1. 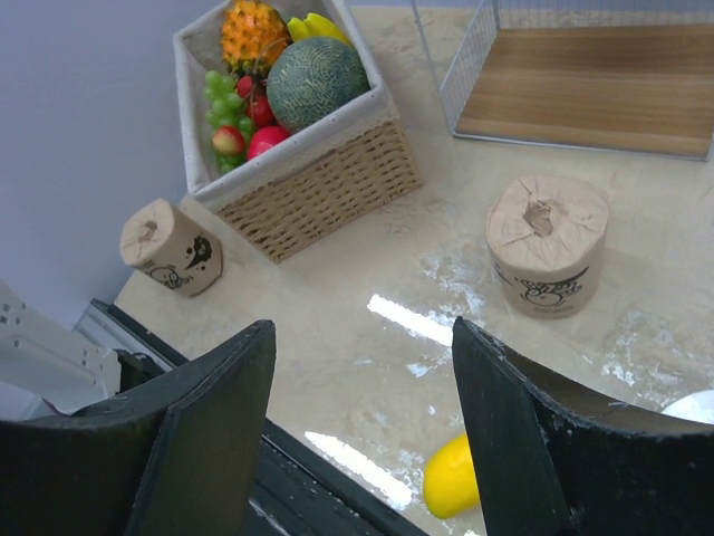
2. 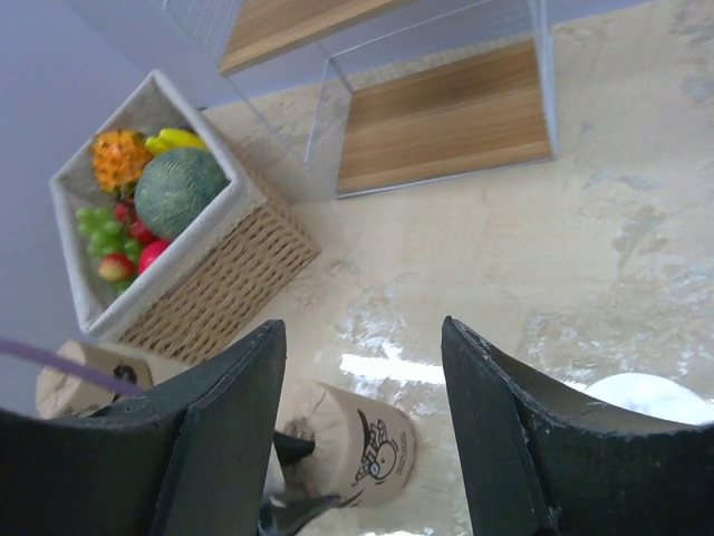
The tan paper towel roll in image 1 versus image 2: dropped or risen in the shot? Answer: risen
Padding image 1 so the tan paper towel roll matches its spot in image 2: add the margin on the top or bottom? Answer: top
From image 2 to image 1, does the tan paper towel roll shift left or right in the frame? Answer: right
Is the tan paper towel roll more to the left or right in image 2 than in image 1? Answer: left
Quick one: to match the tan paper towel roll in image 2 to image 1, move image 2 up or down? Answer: up
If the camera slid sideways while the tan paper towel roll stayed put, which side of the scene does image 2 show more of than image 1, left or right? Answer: right
